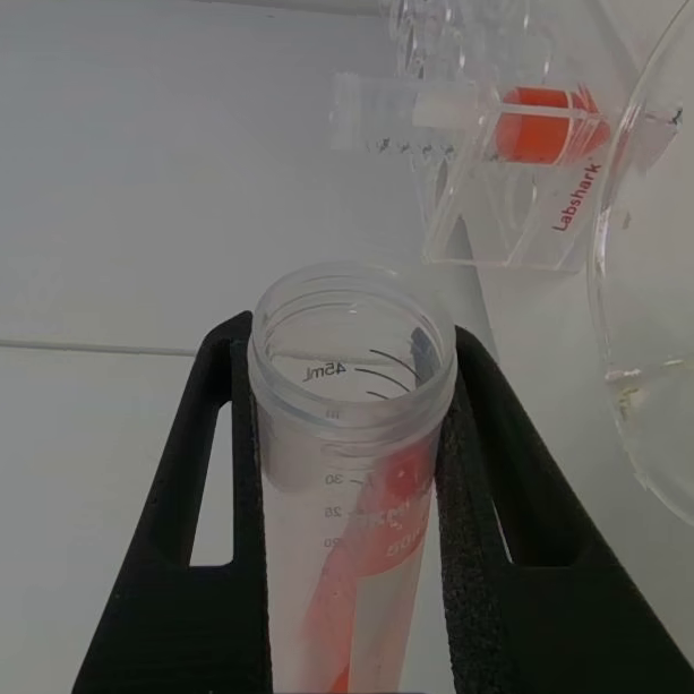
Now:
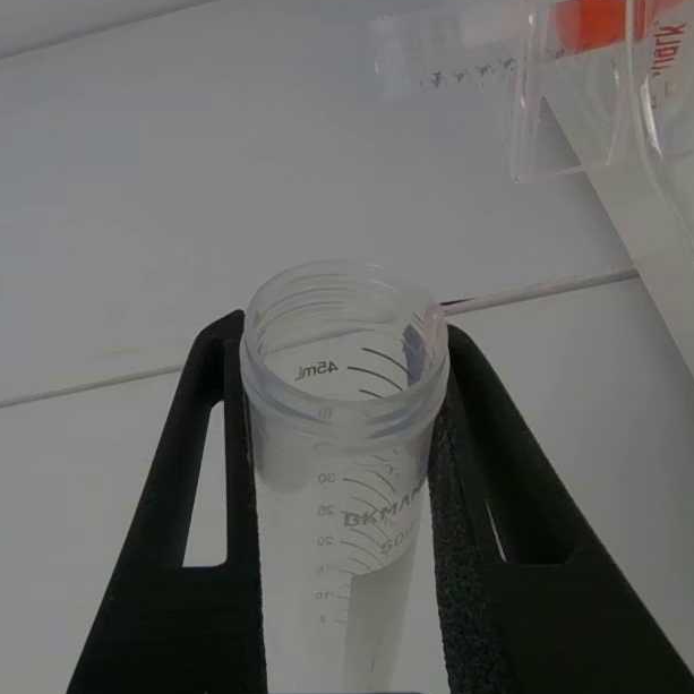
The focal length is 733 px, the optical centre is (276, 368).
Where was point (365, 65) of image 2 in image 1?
[301, 108]
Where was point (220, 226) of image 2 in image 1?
[124, 218]
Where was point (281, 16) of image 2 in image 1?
[232, 35]
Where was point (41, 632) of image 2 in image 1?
out of view
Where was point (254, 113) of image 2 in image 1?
[184, 119]
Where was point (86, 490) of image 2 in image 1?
out of view
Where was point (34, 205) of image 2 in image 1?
out of view
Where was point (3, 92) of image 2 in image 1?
out of view
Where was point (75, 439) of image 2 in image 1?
out of view
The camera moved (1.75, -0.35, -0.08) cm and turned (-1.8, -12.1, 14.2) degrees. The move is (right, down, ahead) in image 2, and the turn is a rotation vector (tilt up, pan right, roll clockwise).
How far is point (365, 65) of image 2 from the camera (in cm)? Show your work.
Match in image 1: (301, 108)
Lens distortion: small
Corrected for the turn = (301, 108) rotated by (1.8, 12.1, -14.2) degrees = (388, 59)
Parallax in x = 388 - 365 = 23 px
Pixels from centre = 388 - 276 = 112 px
Depth = (focal length * move right - pixels from centre * move ahead) / parallax = (733 * 1.75 - 112 * (-0.08)) / 23 = (1282.75 - (-8.96)) / 23 = 1291.71 / 23 = 56.2 cm
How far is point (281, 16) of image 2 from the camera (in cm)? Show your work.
Match in image 1: (232, 35)
Lens distortion: small
Corrected for the turn = (232, 35) rotated by (1.8, 12.1, -14.2) degrees = (302, 10)
Parallax in x = 302 - 281 = 21 px
Pixels from centre = 302 - 276 = 26 px
Depth = (focal length * move right - pixels from centre * move ahead) / parallax = (733 * 1.75 - 26 * (-0.08)) / 21 = (1282.75 - (-2.08)) / 21 = 1284.83 / 21 = 61.2 cm
